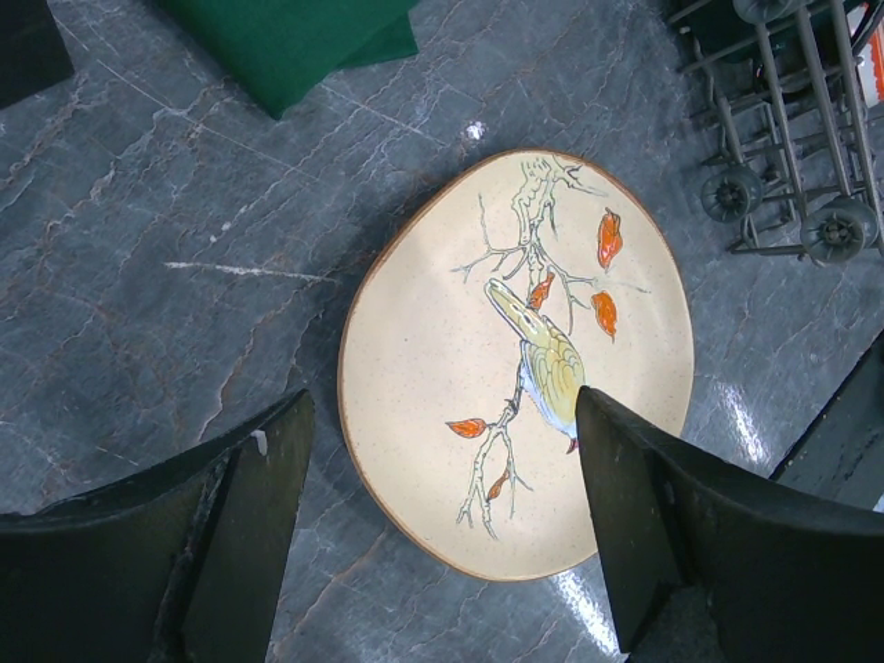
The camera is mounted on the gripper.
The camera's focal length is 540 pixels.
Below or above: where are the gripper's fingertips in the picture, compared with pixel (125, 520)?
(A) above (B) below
(A) above
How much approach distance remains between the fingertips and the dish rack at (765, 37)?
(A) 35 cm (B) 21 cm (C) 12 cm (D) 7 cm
(B) 21 cm
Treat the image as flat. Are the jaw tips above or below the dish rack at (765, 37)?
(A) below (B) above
(A) below
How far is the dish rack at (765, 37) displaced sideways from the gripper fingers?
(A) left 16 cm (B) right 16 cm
(B) right 16 cm
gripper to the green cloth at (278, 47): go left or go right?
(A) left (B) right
(A) left
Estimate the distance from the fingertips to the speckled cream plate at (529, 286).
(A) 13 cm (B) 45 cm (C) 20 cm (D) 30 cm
(A) 13 cm
